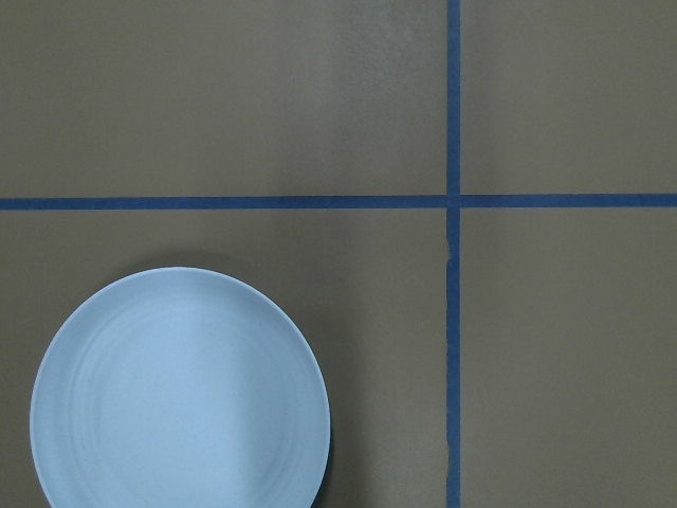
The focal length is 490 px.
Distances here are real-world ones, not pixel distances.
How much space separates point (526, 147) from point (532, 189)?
0.109 feet

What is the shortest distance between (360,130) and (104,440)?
0.317 meters

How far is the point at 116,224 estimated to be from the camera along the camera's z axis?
15.74 inches

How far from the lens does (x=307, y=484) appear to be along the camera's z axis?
0.360 metres

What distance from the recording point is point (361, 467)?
0.373m

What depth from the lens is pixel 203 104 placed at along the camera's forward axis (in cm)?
39.9

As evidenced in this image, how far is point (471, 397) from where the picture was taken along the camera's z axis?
36.8 centimetres

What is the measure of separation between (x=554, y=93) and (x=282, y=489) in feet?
1.200

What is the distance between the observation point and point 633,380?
0.359m

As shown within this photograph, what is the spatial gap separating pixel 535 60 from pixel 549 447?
293 millimetres

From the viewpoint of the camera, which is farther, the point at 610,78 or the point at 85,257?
the point at 85,257

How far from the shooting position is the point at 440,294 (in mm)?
374

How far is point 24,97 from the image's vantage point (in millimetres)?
413

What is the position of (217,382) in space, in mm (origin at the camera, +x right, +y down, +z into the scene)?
(-96, 102, 383)

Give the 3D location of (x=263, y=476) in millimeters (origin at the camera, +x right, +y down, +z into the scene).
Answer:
(-58, 172, 375)

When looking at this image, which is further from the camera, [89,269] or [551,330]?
[89,269]

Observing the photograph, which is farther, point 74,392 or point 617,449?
point 74,392

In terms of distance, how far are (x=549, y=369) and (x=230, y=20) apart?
373mm

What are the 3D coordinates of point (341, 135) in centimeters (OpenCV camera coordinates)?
(0.1, -9.2, 38.8)

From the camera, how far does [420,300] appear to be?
0.375 metres

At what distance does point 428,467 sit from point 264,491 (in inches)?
4.95
